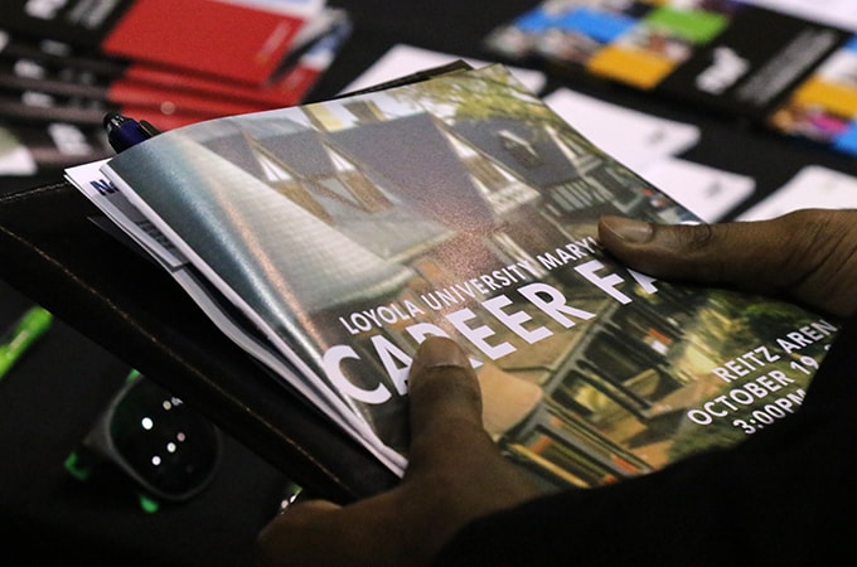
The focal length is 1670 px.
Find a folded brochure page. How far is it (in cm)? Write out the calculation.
Location: (459, 267)
Opposite edges: (81, 166), (799, 393)
Span in the image = √((799 - 81)² + (393 - 166)²) = 753 px
True span ≈ 29.0 cm
Depth = focal length × true span / span in the image = 1670 × 29.0 / 753 = 64.3 cm
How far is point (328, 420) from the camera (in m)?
0.594
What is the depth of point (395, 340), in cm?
61.5
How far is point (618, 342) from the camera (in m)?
0.649
